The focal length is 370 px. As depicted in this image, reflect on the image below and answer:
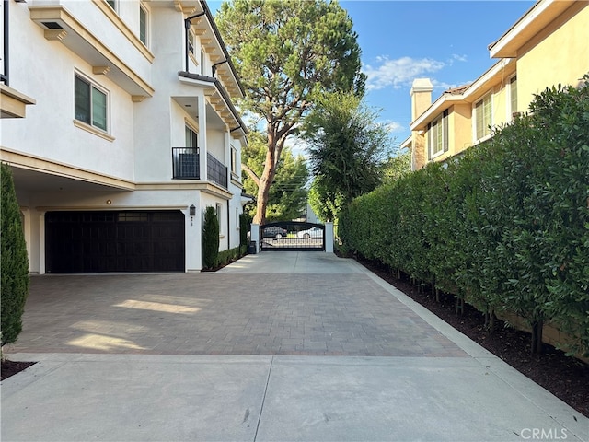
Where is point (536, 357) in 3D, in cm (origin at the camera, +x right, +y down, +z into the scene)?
(293, 166, 447)

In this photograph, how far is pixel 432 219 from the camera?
696cm

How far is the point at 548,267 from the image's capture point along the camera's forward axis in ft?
11.3

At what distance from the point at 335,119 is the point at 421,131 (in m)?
4.49

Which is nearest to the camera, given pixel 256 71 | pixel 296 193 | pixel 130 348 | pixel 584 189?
pixel 584 189

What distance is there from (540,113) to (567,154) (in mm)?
909

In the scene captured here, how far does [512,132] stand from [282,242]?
90.3 feet

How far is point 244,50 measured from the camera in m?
24.2

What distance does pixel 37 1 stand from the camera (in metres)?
7.46

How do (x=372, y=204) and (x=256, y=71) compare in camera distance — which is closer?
(x=372, y=204)

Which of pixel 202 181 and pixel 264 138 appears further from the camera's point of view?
pixel 264 138

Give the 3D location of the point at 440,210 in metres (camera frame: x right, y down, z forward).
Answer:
(2.62, -0.19, 6.63)

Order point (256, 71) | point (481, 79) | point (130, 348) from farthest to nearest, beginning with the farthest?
1. point (256, 71)
2. point (481, 79)
3. point (130, 348)

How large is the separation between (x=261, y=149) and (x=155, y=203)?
24094mm

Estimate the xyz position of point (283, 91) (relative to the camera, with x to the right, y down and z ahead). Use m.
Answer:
(-0.75, -9.12, 26.02)

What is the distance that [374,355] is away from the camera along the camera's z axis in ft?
15.7

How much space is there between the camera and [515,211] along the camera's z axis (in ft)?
13.4

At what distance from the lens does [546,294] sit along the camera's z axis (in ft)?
11.9

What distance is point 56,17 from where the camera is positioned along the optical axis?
7477mm

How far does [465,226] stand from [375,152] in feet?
46.5

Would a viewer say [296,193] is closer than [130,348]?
No

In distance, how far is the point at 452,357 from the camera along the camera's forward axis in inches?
185

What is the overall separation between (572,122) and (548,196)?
69 cm
